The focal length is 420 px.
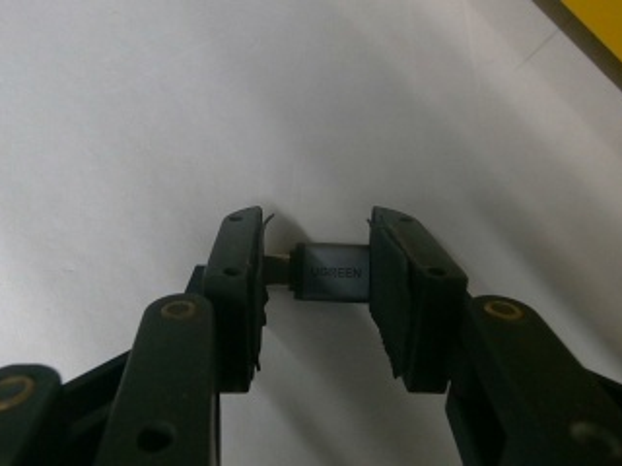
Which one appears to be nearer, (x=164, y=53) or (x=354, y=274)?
(x=354, y=274)

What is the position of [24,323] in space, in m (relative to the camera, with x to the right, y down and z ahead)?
(-0.076, 0.024, 0.106)

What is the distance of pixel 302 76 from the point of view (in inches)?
4.57

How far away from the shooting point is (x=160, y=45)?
11.5cm

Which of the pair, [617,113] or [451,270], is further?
[617,113]

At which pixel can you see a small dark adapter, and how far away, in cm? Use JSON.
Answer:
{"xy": [337, 276], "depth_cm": 9.0}

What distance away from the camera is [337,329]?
11.1 centimetres

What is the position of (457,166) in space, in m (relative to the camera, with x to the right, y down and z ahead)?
(0.039, -0.018, 0.116)

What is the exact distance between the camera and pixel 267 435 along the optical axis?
0.108 meters

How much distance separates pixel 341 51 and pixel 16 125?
0.092 metres

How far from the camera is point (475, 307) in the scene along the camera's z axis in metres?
0.071

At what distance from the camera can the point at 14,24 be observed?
113mm

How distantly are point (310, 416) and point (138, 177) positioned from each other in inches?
3.05

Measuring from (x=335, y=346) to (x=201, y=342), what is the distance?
5.6cm

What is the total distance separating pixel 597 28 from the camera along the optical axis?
0.107 meters

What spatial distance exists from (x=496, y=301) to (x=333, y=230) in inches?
1.92

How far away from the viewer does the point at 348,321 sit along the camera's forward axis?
11.1cm

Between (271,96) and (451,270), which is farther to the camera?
(271,96)
